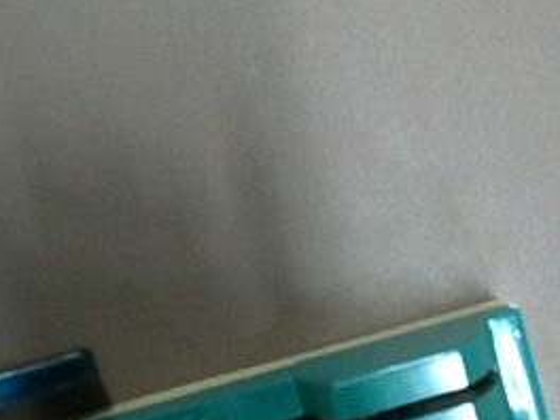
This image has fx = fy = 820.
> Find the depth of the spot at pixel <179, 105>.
The spot at pixel <179, 105> sits about 20.5 centimeters away.
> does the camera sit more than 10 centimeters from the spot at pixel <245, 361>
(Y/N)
Y.
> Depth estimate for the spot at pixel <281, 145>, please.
The depth is 20.4 centimeters.
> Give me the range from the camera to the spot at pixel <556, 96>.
That's 20.3 centimeters.
